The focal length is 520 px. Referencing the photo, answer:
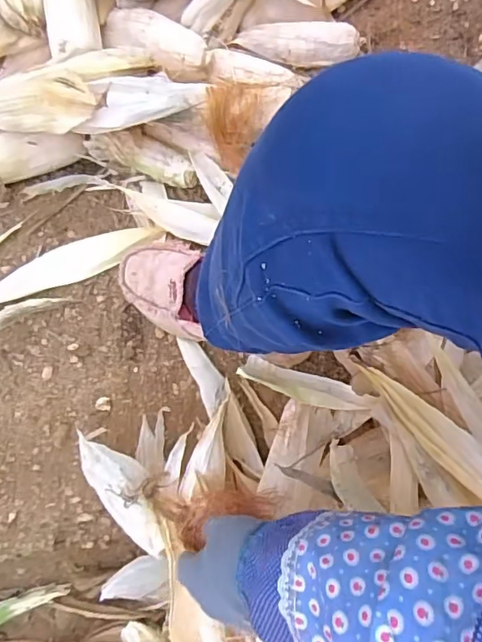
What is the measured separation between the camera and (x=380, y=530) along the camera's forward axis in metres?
0.326

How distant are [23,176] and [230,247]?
53.8cm

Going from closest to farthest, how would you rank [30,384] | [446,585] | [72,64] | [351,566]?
[446,585] → [351,566] → [72,64] → [30,384]

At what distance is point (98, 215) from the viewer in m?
0.673

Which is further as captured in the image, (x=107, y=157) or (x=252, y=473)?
(x=107, y=157)

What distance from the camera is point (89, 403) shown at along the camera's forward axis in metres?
0.635

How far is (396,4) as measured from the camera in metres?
0.690

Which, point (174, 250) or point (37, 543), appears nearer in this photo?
point (174, 250)

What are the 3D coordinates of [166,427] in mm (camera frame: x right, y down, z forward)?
(-83, 119, 619)

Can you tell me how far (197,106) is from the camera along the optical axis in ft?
1.903

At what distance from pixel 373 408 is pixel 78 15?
58.3 centimetres

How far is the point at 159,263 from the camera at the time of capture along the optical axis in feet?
1.933

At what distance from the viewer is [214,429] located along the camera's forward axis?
55.6cm

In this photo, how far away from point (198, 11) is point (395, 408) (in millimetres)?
543

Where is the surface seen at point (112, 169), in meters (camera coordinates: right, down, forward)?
(-0.165, -0.198, 0.674)

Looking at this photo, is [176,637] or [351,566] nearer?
[351,566]

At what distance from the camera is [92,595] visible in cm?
70.3

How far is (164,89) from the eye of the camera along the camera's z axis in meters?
0.565

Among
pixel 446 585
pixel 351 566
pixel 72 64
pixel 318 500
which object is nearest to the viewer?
pixel 446 585

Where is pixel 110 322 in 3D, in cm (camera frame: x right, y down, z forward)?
(-15.3, -0.1, 63.7)

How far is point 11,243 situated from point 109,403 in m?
0.234

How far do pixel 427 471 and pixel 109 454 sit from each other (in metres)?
0.308

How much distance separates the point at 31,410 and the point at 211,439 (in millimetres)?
232
